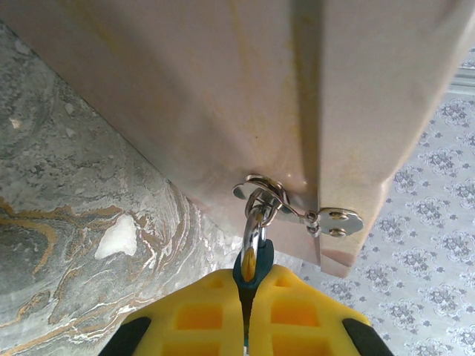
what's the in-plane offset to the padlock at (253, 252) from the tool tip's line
right 0.3 centimeters and up 1.3 centimeters
